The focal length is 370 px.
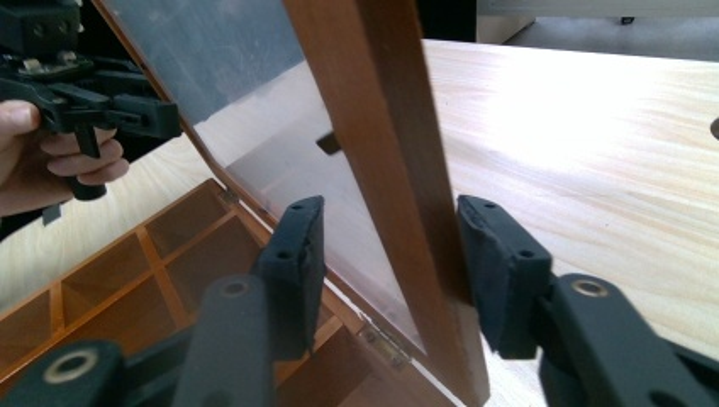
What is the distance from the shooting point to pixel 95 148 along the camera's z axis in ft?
0.830

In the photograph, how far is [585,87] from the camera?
13.03 inches

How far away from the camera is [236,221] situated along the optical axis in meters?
0.253

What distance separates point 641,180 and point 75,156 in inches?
15.91

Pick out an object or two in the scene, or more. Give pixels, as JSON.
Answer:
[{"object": "glass", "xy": [221, 77]}]

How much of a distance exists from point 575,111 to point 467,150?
0.317 feet

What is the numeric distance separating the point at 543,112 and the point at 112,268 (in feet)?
1.218

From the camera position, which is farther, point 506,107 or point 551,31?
point 551,31

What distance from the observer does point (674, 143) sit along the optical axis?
0.253 meters

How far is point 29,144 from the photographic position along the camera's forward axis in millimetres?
292

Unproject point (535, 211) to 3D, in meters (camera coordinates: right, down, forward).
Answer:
(0.118, 0.005, 0.246)

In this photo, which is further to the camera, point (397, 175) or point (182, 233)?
point (182, 233)

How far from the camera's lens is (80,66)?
10.28 inches

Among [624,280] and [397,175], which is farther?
[624,280]

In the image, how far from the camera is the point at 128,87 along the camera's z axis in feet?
0.903

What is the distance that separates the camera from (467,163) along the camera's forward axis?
30.2 cm

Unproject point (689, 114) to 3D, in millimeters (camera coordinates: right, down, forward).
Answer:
(243, -65, 269)

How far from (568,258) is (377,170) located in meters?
0.193
